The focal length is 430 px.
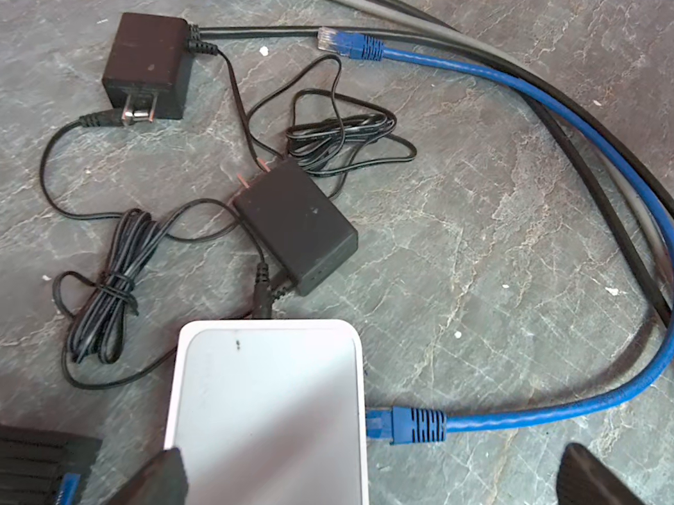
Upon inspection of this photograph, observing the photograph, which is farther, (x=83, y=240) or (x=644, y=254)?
(x=644, y=254)

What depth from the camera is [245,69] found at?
0.269 metres

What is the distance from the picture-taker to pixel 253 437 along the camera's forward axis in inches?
6.31

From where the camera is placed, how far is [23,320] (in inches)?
7.64

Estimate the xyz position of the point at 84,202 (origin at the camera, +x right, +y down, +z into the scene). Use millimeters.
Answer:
(-122, -24, 220)

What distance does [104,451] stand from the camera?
17.7 cm

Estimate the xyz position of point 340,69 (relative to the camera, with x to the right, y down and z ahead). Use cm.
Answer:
(0.3, -10.4, 25.7)

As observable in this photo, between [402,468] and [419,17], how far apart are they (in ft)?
0.894

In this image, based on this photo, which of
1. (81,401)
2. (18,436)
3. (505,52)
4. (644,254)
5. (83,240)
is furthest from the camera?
(505,52)

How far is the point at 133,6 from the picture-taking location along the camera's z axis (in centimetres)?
28.2

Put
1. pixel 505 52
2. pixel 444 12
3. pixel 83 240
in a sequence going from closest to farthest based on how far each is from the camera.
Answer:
pixel 83 240 → pixel 505 52 → pixel 444 12

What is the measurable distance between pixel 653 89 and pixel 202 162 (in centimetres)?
32.8

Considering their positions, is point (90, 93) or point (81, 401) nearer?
point (81, 401)

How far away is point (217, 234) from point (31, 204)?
0.087m

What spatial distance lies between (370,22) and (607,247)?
0.212 metres

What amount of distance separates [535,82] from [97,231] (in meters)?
0.273

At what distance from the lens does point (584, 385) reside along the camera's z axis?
20.5 cm

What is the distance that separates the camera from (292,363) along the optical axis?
17.2 centimetres

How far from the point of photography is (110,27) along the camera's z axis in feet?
0.890

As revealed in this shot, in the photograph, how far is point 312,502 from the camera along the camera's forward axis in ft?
0.504

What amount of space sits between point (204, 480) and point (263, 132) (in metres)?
0.165

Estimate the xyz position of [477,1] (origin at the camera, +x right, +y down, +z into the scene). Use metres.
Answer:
(0.112, -0.187, 0.326)
